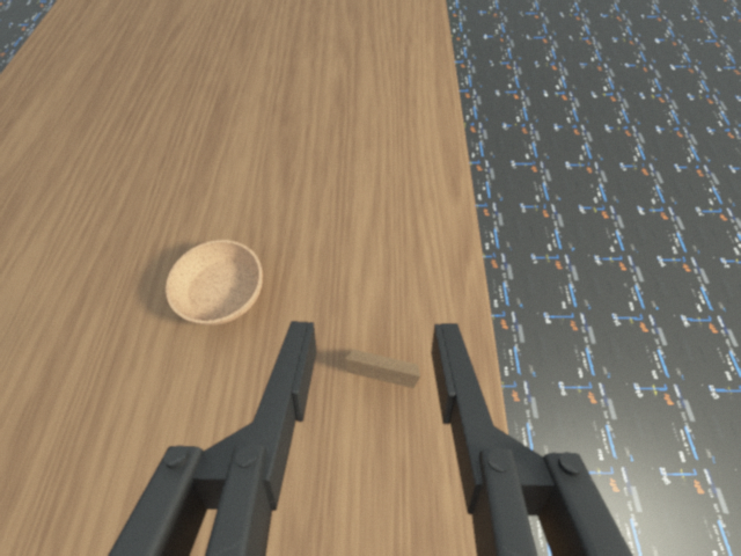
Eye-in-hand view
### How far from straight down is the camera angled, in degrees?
28°

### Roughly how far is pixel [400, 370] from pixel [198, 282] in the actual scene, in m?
0.228 metres

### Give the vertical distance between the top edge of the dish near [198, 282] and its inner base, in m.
0.023 metres

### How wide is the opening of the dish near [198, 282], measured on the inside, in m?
0.086 metres

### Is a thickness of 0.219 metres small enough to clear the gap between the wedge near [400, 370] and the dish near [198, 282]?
no

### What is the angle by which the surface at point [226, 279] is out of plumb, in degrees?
90°

